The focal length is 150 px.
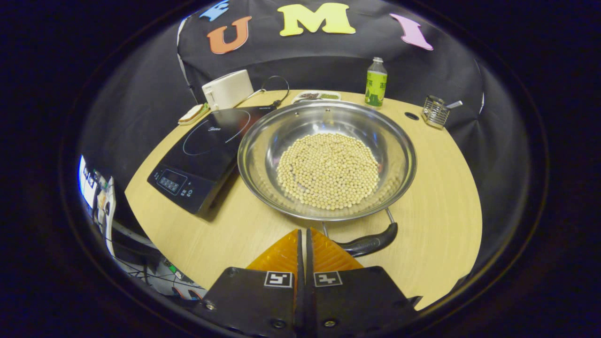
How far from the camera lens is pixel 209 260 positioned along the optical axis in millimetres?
171

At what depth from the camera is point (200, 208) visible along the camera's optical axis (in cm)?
18.6

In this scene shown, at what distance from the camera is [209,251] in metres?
0.183

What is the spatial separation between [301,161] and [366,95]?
360 millimetres

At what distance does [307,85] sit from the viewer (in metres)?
0.648

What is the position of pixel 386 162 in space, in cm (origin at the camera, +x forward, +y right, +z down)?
(23.2, 14.7, -2.1)

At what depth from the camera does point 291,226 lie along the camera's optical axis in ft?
0.691

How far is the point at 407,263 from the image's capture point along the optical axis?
0.452 ft

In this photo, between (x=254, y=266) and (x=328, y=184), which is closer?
(x=254, y=266)

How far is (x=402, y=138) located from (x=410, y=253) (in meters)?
0.209

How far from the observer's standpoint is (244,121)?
1.118 feet

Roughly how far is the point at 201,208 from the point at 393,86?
2.789ft

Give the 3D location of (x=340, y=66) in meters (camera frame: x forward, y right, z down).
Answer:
(0.519, 0.178, -0.563)

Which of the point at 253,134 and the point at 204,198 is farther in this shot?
the point at 253,134

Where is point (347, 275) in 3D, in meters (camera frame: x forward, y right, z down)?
(0.063, 0.025, 0.065)

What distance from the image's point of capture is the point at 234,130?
1.038ft

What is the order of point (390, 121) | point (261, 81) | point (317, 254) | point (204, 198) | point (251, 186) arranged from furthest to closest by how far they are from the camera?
point (261, 81), point (390, 121), point (204, 198), point (251, 186), point (317, 254)

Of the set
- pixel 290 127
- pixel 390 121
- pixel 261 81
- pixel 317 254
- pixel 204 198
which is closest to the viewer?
pixel 317 254

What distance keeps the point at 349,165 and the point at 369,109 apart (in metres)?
0.140

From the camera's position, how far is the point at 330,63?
0.520 metres

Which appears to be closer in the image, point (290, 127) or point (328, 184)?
point (328, 184)

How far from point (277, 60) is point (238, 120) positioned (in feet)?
1.758

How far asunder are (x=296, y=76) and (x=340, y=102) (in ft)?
1.700
